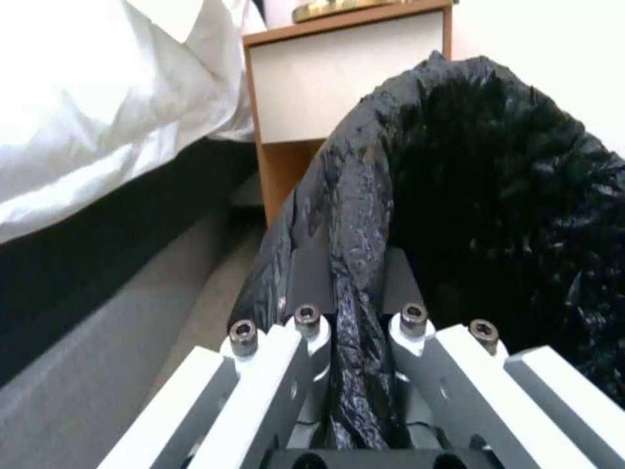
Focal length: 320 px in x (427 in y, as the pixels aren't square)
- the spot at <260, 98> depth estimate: 66.2cm
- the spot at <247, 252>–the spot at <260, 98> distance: 40.0cm
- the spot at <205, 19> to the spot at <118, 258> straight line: 29.4cm
